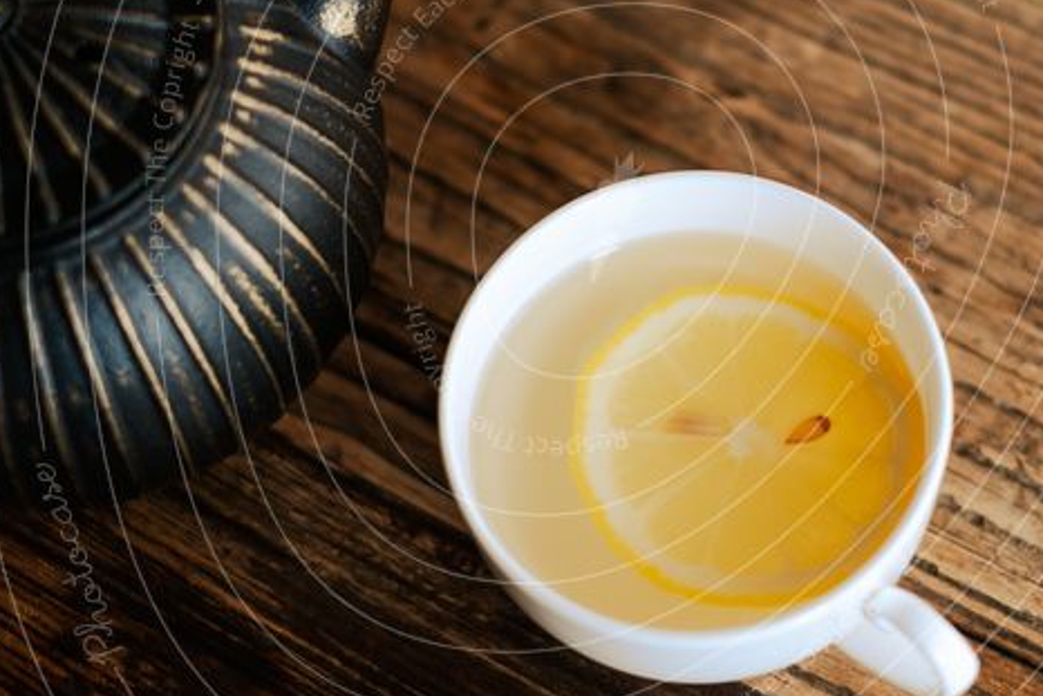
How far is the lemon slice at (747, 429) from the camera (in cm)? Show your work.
Opposite edges: (570, 449), (926, 449)
Real span ≈ 9.4 cm
Apparent span = 926 − 570 = 356 px
Focal length ≈ 1650 px
Depth = focal length × real span / apparent span = 1650 × 9.4 / 356 = 43.6 cm
